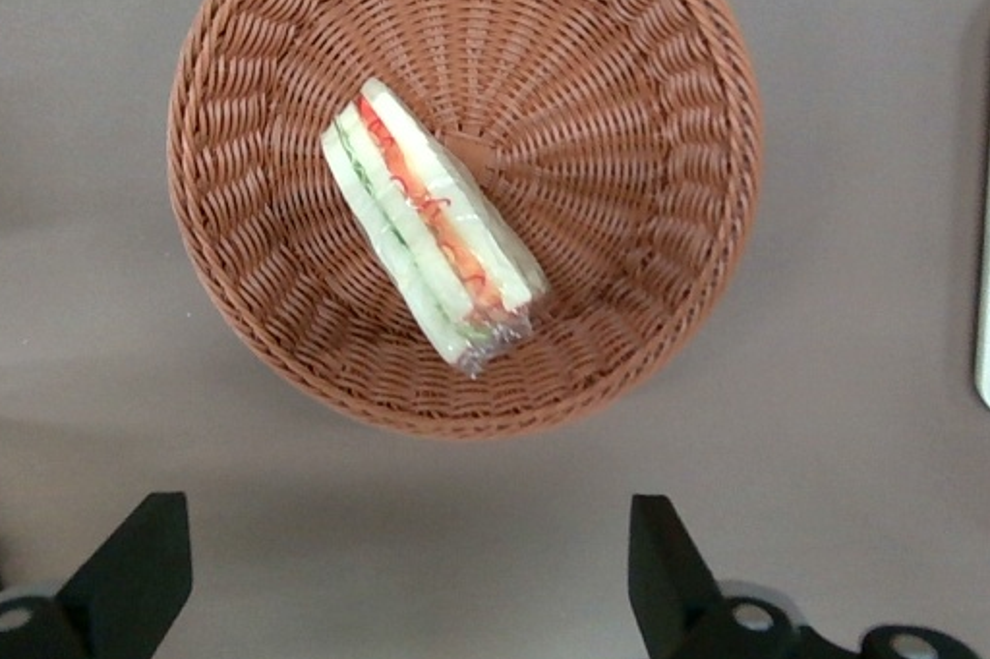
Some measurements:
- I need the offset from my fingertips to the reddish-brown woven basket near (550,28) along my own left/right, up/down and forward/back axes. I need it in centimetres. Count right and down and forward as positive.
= [5.4, -13.5, 24.7]
